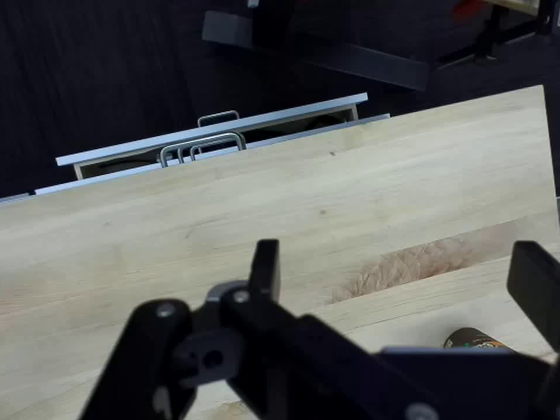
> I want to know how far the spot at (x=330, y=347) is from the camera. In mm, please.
87 millimeters.
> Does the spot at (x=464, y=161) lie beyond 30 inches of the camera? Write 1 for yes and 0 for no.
0
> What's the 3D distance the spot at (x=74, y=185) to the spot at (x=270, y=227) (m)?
Approximately 0.210 meters.
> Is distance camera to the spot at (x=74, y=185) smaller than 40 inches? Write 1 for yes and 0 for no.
1
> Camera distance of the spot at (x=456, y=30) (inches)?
That's 51.8 inches.
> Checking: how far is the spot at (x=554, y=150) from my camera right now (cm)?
Roughly 139.1 centimeters from the viewpoint.
